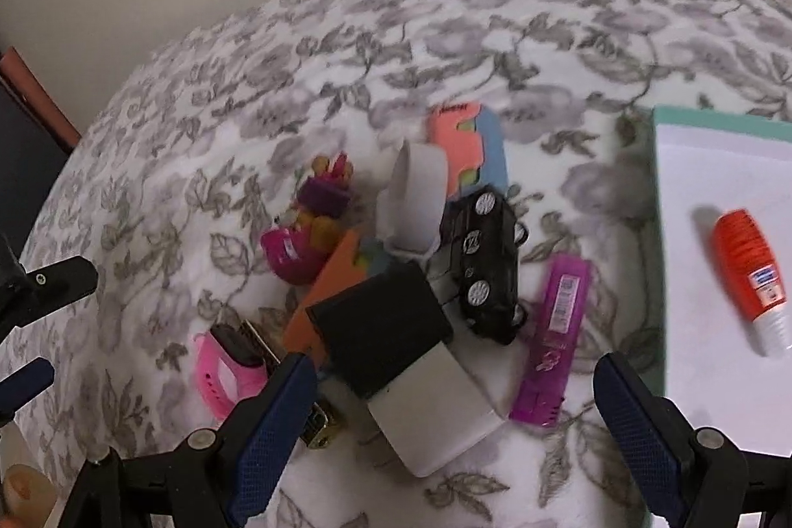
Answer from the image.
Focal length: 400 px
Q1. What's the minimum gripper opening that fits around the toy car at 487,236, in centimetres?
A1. 3.1

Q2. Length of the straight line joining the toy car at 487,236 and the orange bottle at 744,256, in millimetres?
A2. 123

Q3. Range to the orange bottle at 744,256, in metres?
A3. 0.149

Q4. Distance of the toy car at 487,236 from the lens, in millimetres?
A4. 173

